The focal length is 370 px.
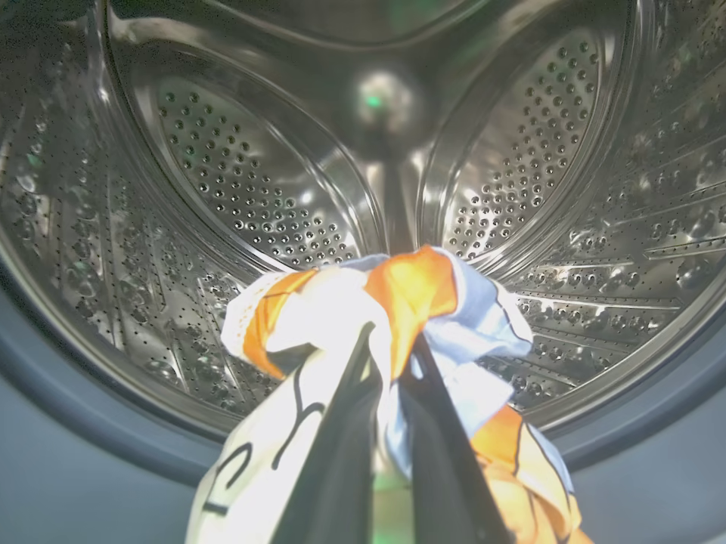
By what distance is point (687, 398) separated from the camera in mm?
156

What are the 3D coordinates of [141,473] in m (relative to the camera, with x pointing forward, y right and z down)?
(0.170, -0.095, 0.087)

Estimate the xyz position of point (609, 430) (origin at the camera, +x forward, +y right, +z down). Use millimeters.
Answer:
(181, 126, 82)

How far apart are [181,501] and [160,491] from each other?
0.010 meters

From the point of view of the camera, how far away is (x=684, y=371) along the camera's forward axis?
6.42 inches

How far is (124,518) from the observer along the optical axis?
0.502 feet

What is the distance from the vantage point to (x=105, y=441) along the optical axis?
0.168m

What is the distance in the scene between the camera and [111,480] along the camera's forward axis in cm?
16.0

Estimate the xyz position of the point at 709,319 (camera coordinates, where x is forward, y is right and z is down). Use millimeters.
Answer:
(159, 163, 23)

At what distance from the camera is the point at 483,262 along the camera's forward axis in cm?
40.5

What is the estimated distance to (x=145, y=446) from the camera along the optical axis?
0.180 metres

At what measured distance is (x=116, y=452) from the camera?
0.169 metres

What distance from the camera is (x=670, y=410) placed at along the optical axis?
161 mm
